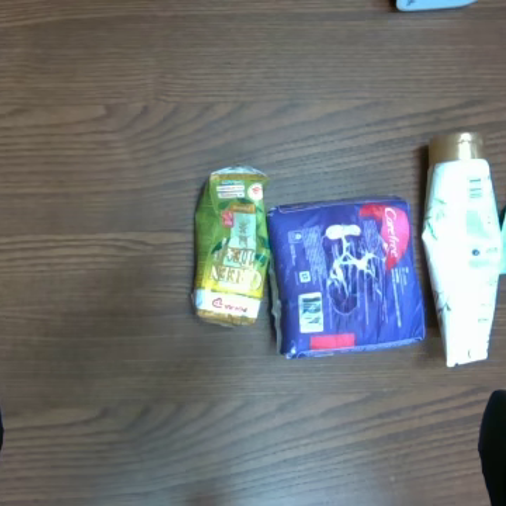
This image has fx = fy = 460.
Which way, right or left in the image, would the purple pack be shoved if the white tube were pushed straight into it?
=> left
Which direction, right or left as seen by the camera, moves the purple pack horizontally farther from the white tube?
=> left
